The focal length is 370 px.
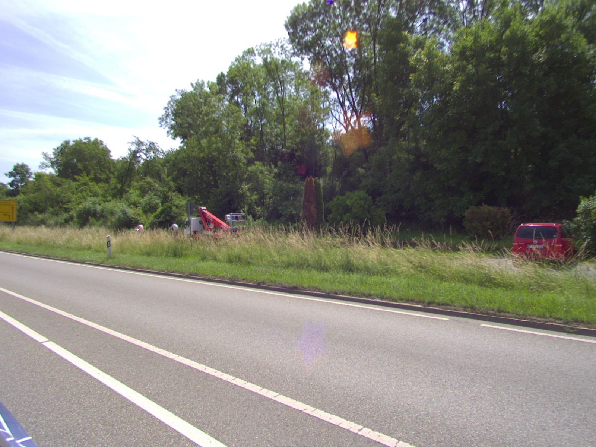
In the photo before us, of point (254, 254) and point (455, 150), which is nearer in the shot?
point (254, 254)

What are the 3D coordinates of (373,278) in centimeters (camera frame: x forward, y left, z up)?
(859, -173, -122)

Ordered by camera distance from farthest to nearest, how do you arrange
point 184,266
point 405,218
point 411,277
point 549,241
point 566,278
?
point 405,218
point 549,241
point 184,266
point 411,277
point 566,278

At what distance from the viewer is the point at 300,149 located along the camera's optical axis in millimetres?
51993

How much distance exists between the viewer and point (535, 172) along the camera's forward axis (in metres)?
25.4

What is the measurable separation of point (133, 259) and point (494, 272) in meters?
12.6

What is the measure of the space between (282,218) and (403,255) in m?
25.4

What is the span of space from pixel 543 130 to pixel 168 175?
52.0 meters

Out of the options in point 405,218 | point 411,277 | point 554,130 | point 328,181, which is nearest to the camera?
point 411,277

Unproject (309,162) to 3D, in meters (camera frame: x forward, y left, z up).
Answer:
(51.81, -1.62, 8.31)

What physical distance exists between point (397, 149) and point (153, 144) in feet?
150

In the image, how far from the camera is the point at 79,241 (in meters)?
21.5

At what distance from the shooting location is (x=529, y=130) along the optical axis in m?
24.1

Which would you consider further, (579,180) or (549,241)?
(579,180)

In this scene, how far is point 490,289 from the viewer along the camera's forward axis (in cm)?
706

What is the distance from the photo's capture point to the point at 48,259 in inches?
724

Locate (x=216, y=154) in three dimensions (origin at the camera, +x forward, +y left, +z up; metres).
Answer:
(39.49, 8.67, 7.17)

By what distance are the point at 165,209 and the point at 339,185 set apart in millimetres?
19798

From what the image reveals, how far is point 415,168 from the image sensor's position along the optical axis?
1132 inches

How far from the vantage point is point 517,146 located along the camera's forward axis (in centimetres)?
2492

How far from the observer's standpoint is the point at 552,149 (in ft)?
81.8

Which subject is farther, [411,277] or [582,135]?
[582,135]

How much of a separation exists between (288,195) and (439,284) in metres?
31.7
